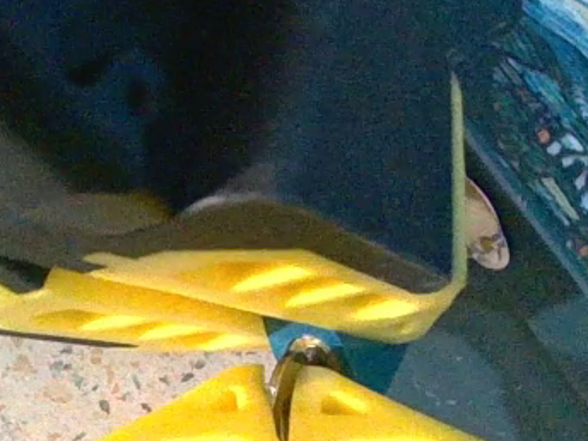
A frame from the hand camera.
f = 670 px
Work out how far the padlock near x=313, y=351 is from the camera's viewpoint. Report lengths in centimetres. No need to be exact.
It's about 10 centimetres away.
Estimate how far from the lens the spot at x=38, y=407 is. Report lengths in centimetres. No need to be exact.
Roughly 14 centimetres from the viewpoint.
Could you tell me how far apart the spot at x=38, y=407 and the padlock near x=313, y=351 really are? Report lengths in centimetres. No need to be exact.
I'd say 7 centimetres.
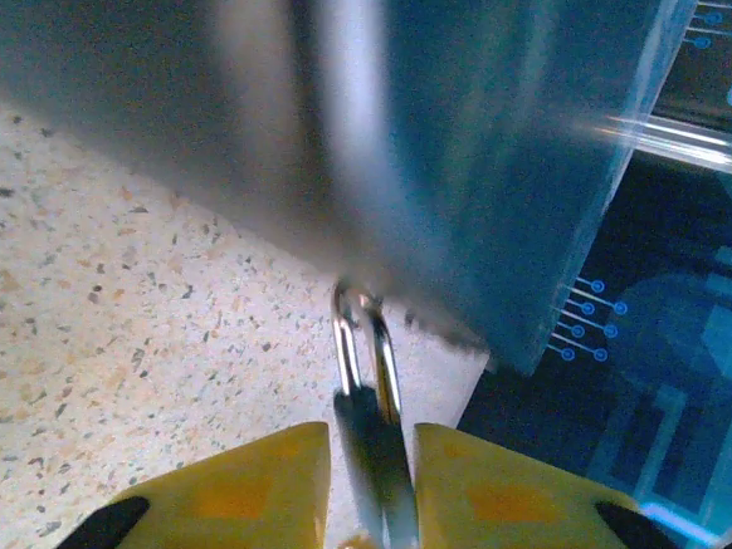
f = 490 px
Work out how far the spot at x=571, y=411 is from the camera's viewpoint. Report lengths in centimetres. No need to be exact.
It's about 68 centimetres away.
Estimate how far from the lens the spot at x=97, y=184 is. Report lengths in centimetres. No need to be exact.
Roughly 9 centimetres from the viewpoint.
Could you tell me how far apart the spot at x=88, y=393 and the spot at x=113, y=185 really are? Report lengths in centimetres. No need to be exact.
I'd say 5 centimetres.
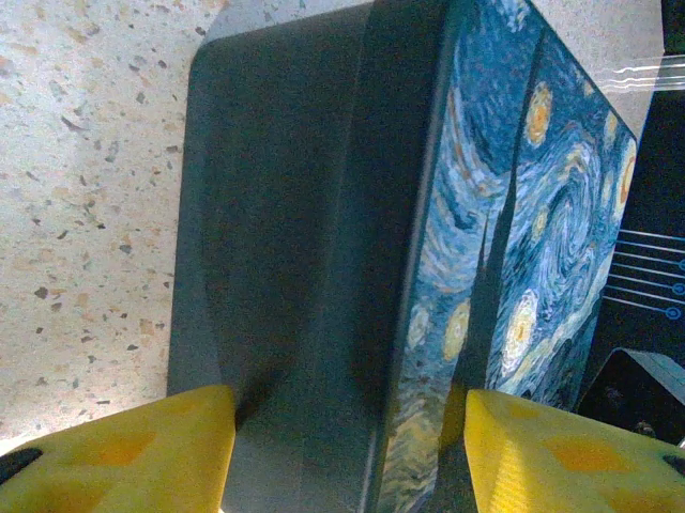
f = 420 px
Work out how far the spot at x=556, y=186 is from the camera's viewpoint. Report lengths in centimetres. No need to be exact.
It's about 10 centimetres away.
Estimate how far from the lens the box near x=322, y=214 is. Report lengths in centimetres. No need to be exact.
Roughly 7 centimetres from the viewpoint.
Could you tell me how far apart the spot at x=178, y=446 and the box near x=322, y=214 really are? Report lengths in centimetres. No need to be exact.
I'd say 4 centimetres.
